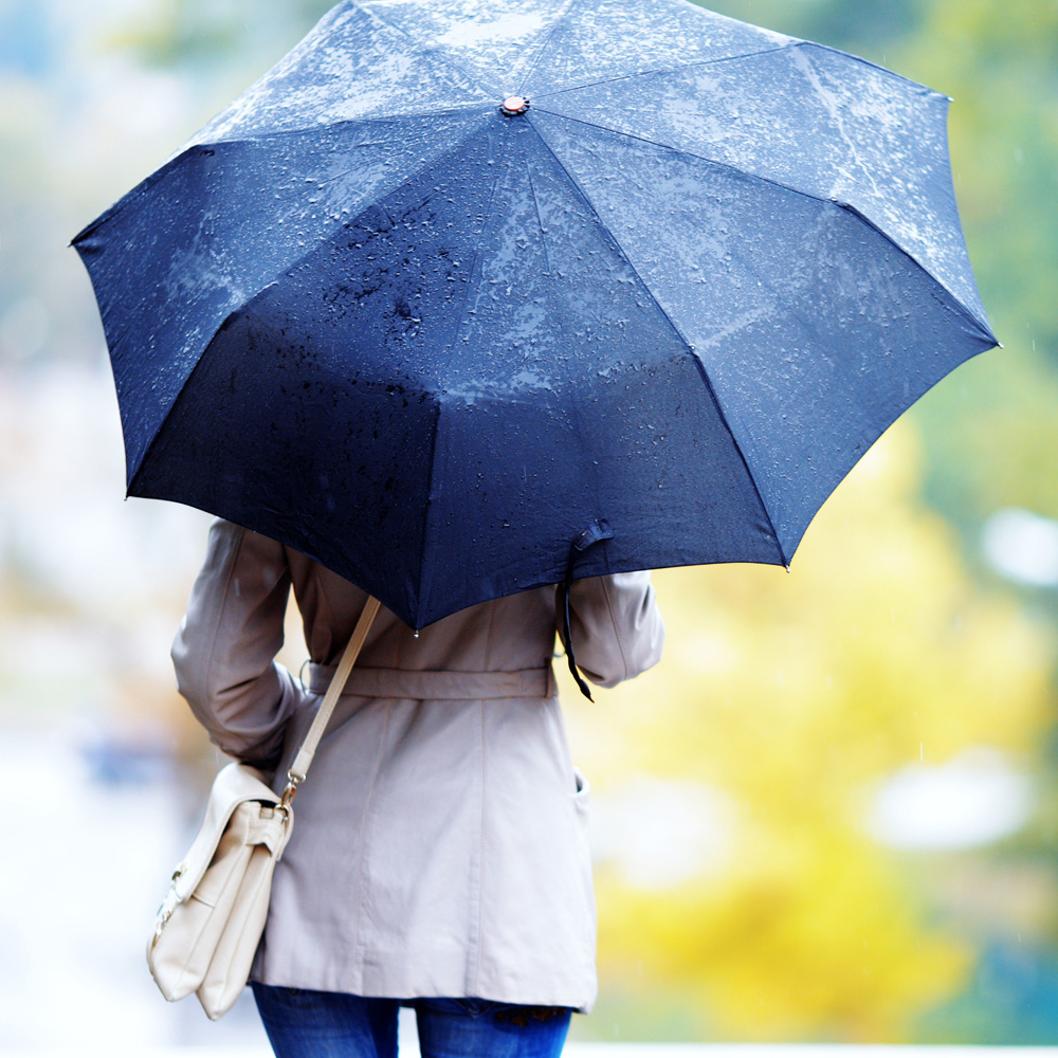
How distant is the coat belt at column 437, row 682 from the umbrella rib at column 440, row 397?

0.45 metres

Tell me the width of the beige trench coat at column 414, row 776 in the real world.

0.51 metres

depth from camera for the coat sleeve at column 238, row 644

2.13 metres

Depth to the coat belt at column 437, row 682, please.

2.13 metres

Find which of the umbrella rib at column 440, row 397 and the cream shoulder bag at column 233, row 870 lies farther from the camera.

the cream shoulder bag

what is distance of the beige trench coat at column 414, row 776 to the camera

2.10 metres

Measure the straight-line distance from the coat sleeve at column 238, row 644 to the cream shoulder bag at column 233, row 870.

0.25 metres

